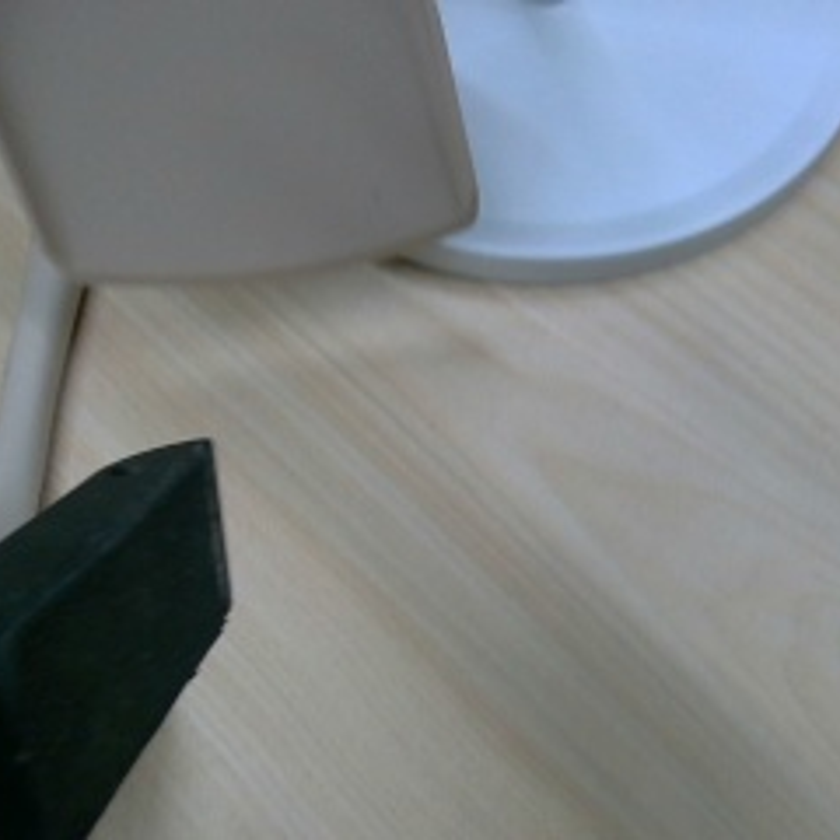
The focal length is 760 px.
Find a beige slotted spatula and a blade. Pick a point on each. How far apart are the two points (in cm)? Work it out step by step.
Beige slotted spatula: at (26, 421), depth ≈ 19.8 cm
Blade: at (215, 141), depth ≈ 17.5 cm
Difference in the image plane ≈ 8.8 cm
Depth difference = 19.8 - 17.5 = 2.3 cm
Total distance = sqrt(difference in the image plane^2 + depth difference^2) = sqrt(8.8^2 + 2.3^2) = 9.1 cm
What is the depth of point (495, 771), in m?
0.174
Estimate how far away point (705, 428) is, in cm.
20.3
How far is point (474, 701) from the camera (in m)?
0.179
